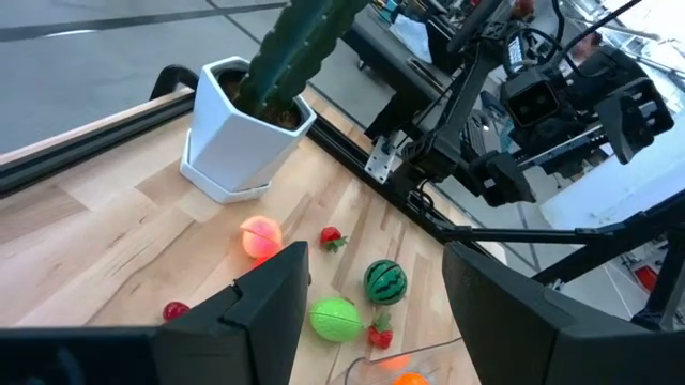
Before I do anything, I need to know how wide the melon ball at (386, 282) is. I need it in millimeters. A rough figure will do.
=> 60
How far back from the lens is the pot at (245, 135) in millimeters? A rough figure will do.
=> 382
